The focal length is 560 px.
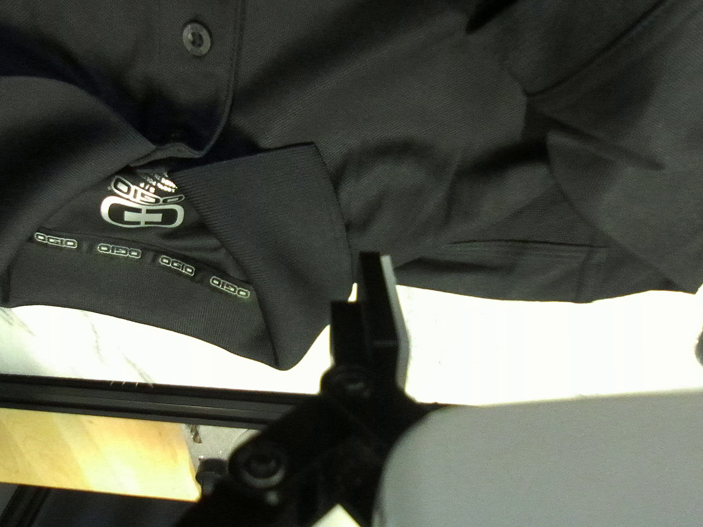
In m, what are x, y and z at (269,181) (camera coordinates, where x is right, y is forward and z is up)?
(-0.033, 0.227, 0.033)

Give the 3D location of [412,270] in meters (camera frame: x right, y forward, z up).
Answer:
(0.029, 0.271, -0.003)

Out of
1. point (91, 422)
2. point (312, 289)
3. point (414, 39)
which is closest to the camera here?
point (414, 39)

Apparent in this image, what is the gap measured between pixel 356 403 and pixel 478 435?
28mm

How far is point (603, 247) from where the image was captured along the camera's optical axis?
25.8cm

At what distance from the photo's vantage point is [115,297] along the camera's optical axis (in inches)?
11.42

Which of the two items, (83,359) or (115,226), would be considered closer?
(115,226)

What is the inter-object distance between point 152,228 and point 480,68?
0.163 metres

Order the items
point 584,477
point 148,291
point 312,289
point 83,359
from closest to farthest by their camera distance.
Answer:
1. point 584,477
2. point 312,289
3. point 148,291
4. point 83,359

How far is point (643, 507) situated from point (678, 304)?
24.9 centimetres

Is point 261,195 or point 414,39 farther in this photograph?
point 261,195

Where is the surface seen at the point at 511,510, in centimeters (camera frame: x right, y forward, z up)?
(1.8, 6.5, -2.8)

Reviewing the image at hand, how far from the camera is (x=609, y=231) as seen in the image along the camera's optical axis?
23.7 cm

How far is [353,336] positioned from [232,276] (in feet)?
0.538

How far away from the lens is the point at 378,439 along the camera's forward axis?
9.0 centimetres

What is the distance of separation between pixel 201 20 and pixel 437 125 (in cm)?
9.9

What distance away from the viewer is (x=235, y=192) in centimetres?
22.4

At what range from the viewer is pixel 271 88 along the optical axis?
8.68 inches

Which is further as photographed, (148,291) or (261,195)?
(148,291)

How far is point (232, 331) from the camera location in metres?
0.292

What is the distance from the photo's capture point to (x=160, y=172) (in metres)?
0.232

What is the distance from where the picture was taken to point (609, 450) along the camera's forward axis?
0.236ft

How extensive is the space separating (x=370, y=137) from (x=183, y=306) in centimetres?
13.3
